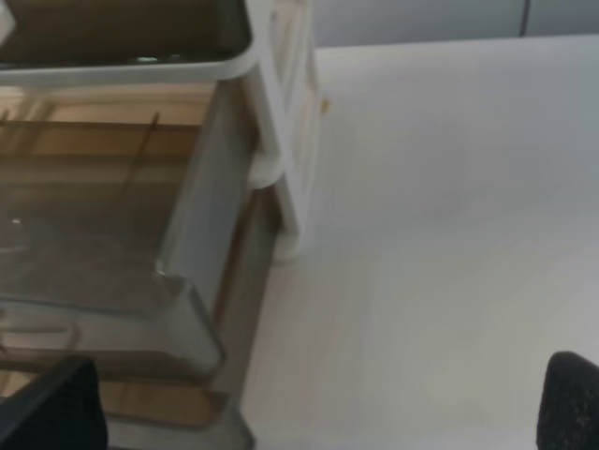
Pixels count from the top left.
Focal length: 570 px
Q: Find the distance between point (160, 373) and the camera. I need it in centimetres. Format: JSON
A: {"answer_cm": 31.2}
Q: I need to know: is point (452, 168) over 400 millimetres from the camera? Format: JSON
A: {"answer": true}
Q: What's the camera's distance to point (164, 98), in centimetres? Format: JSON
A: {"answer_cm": 41.6}
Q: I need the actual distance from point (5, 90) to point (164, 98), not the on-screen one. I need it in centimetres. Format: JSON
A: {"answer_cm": 11.5}
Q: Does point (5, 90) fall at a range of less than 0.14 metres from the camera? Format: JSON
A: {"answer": false}
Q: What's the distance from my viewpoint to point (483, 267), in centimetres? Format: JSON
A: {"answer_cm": 43.8}
